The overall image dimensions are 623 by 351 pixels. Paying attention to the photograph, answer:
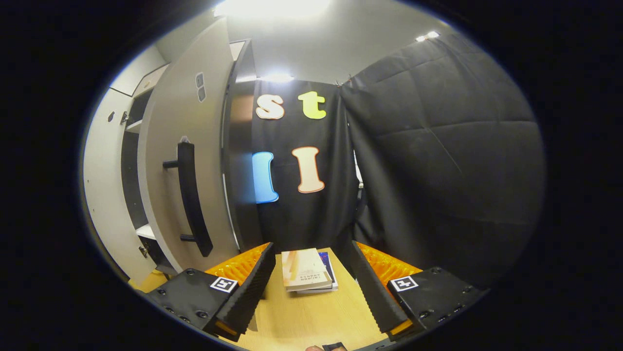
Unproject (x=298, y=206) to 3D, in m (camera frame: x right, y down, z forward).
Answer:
(-0.090, 0.186, 0.911)

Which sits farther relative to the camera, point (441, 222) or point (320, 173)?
point (320, 173)

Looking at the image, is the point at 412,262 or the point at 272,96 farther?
the point at 272,96

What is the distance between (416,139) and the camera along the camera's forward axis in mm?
519

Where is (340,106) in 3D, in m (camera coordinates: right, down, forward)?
(0.202, -0.611, 1.022)

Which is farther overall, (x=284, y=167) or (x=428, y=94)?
(x=284, y=167)

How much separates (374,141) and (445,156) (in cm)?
43.3

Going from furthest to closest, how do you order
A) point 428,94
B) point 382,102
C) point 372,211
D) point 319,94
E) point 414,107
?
1. point 319,94
2. point 372,211
3. point 382,102
4. point 414,107
5. point 428,94

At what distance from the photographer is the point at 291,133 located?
0.918 m

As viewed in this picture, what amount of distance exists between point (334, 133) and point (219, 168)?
2.789 feet

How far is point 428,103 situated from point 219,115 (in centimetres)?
70.4

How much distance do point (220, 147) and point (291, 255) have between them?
1.980 feet

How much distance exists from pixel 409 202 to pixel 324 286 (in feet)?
1.770

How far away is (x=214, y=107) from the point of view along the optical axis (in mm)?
249

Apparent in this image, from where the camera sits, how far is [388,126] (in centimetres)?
65.3

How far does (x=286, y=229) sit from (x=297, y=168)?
424 millimetres

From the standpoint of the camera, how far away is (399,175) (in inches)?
25.47

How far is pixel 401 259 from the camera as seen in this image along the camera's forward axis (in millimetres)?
595

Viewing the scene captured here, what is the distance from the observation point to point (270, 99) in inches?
34.08

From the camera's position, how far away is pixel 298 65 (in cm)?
108.0

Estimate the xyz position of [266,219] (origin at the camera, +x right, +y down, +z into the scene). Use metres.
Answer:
(-0.268, 0.267, 0.848)

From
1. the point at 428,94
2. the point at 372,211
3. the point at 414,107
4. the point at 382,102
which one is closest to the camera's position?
the point at 428,94

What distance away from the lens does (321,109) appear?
99.8 cm
